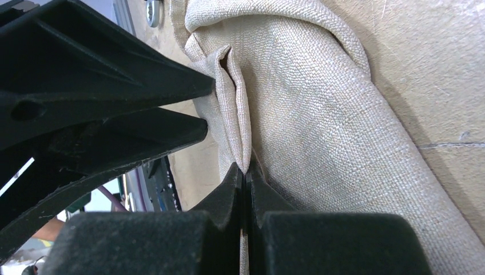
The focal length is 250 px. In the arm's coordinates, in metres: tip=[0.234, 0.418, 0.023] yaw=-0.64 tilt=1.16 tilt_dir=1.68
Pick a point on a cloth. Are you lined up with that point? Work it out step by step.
Cloth: at (278, 50)
Spot straight below the gripper: (258, 164)
Gap right in the picture ≈ 0.042 m
Gap up in the picture ≈ 0.060 m
Picture right, in the arm's axes = (cos(yaw), sin(yaw)) = (cos(-0.64), sin(-0.64)) = (0.802, -0.597)
Picture up, in the arm's axes = (-sin(yaw), cos(yaw)) = (0.597, 0.802)
Move = gap right × picture right + gap up × picture up = 0.042 × (0.802, -0.597) + 0.060 × (0.597, 0.802) = (0.070, 0.023) m
New position = tip + move = (0.234, 0.418) + (0.070, 0.023) = (0.304, 0.441) m
Distance to move = √(0.070² + 0.023²) = 0.074 m
Lined up (within 0.02 m)? 0.074 ≥ 0.02, so no
